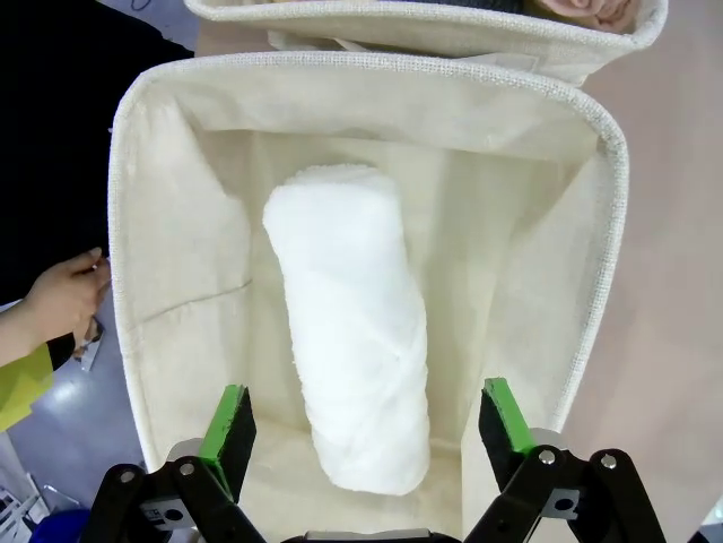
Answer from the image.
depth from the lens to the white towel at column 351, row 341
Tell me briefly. It's 219 millimetres away.
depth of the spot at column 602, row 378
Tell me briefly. It's 277 millimetres away.
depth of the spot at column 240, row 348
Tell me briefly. It's 283 millimetres away.
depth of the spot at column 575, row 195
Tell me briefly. It's 155 millimetres away.
